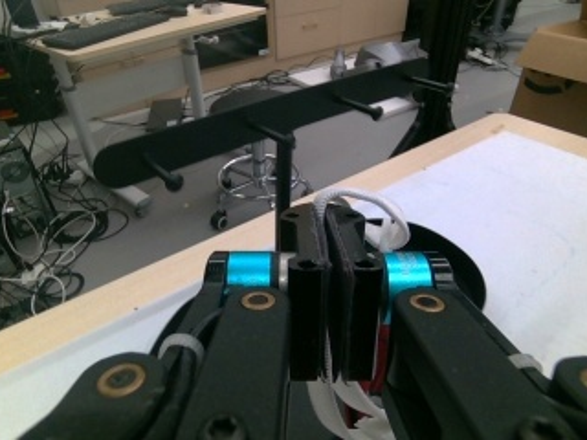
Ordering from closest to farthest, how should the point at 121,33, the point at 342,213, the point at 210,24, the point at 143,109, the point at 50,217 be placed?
the point at 342,213 < the point at 121,33 < the point at 210,24 < the point at 50,217 < the point at 143,109

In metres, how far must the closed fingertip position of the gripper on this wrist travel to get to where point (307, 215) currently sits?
0.012

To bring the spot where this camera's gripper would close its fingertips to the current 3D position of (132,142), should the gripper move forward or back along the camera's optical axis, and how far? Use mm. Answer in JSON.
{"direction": "forward", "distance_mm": 86}

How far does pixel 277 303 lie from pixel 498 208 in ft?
1.557

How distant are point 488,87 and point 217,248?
2.785m

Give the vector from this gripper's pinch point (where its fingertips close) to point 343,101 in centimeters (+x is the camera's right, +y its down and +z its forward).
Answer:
(2.8, -8.8, 15.7)

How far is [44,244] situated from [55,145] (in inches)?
37.78

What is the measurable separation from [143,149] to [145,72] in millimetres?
1784

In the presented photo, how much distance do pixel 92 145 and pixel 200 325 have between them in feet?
6.022

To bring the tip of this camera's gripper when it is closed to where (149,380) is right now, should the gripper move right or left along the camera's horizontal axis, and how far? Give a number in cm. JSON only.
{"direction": "left", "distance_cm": 2.6}

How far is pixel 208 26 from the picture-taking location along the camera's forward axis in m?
1.391

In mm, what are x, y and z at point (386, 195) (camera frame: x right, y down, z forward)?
(116, -31, 503)

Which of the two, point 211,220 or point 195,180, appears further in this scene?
point 195,180

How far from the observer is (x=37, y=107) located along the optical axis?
7.621 ft

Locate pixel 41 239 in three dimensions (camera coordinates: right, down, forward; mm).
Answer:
(-927, 71, 1426)

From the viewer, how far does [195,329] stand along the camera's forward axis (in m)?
0.071

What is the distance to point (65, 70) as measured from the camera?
4.779 feet

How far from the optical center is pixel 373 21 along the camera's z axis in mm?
3332

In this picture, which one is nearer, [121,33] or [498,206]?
[498,206]

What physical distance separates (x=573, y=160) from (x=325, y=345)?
62.2 centimetres

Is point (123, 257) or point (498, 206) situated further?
point (123, 257)

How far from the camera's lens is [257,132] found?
0.798ft

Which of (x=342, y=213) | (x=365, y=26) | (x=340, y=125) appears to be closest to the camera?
(x=342, y=213)

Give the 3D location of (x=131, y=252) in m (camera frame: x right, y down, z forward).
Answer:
(-0.581, 0.115, 1.406)

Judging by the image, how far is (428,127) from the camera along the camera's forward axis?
1483 millimetres

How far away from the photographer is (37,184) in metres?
1.435

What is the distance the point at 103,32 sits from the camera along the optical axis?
4.064 ft
